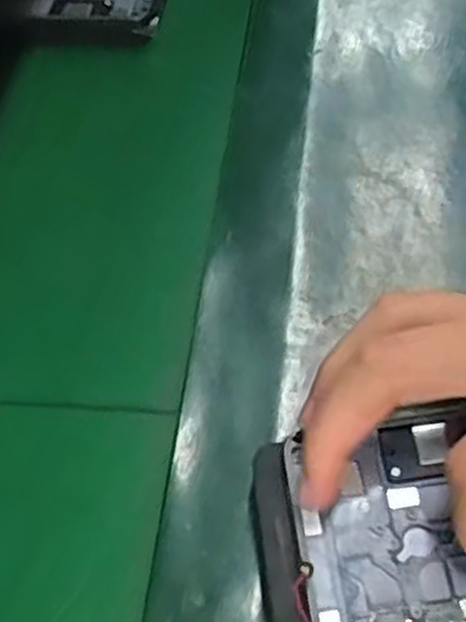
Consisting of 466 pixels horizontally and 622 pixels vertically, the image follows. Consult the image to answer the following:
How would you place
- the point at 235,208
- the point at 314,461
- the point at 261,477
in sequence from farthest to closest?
1. the point at 235,208
2. the point at 261,477
3. the point at 314,461

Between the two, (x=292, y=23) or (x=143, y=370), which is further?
(x=292, y=23)

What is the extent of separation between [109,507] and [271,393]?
79mm

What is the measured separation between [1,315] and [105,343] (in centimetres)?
5.7

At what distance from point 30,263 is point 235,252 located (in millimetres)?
105

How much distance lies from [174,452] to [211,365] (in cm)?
4.0

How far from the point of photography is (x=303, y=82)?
16.30 inches

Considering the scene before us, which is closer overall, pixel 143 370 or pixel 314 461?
pixel 314 461

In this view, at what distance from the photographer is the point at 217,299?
1.133ft

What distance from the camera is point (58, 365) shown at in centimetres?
34.8

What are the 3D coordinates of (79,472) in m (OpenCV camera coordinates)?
(-0.062, 0.065, 0.323)

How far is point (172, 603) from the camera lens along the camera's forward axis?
0.906 ft

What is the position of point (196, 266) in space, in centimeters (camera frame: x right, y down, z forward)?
(-1.7, -2.1, 36.0)

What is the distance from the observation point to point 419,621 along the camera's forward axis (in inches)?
9.72

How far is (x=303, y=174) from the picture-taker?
38.1 centimetres

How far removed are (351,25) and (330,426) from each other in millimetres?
277

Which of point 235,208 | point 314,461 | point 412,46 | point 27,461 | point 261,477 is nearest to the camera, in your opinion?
point 314,461

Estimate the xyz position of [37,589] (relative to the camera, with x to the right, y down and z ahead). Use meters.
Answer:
(-0.074, 0.105, 0.303)

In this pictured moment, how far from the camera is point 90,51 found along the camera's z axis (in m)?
0.46

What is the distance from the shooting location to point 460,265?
35.0 cm

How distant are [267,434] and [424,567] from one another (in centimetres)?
7.9

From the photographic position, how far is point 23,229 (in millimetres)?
398

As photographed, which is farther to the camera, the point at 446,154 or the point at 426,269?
the point at 446,154
